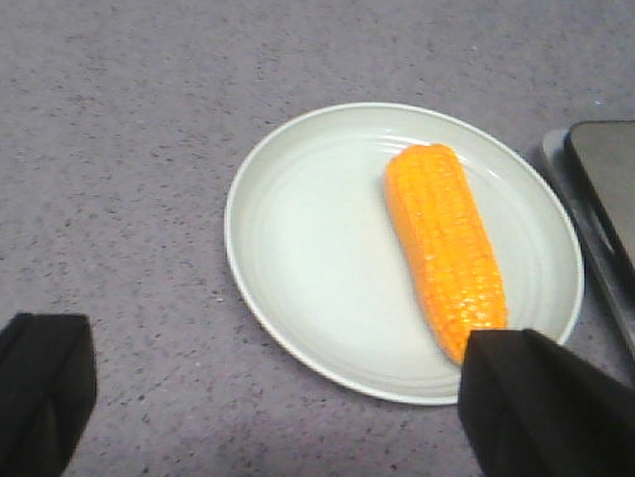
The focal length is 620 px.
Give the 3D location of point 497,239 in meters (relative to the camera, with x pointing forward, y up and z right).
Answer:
(0.380, 0.000, 0.107)

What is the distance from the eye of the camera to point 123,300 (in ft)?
1.064

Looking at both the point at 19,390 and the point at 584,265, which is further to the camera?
the point at 584,265

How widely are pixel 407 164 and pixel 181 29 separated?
0.220 metres

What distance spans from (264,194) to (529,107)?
221 mm

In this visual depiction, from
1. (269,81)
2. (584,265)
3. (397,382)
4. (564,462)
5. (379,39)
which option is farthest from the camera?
(379,39)

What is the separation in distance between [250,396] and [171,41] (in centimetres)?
27.8

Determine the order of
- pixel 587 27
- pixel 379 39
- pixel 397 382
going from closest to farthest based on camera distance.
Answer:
pixel 397 382 → pixel 379 39 → pixel 587 27

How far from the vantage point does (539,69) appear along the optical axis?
0.494m

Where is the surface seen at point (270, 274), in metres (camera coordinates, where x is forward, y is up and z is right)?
(0.339, -0.020, -0.026)

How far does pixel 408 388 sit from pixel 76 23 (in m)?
0.350

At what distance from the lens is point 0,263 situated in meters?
0.327

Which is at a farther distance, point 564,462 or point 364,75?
point 364,75

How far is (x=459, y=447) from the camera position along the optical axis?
30.6cm

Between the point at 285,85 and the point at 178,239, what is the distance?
0.502 ft

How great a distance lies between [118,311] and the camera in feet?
1.050

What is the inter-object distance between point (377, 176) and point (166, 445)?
0.669 ft

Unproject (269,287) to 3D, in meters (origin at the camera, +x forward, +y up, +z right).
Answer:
(0.331, -0.026, -0.026)

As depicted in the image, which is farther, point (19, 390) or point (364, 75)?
point (364, 75)

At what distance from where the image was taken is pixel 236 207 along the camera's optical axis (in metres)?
0.340

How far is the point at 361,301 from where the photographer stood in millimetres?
344

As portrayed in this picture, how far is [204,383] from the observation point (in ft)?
1.001

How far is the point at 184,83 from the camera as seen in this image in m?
0.429
